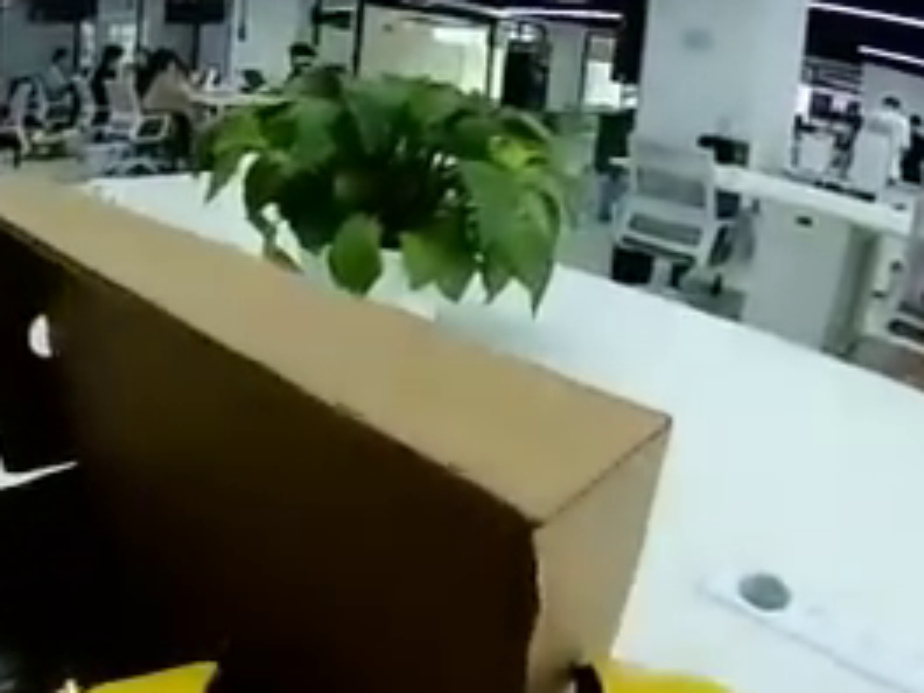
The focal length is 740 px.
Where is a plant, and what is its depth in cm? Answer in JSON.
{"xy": [442, 176], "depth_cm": 64.2}
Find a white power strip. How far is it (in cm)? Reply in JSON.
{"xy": [901, 666], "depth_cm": 35.4}
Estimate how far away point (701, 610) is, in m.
0.420
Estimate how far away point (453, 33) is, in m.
5.603
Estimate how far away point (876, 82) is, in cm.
519.9
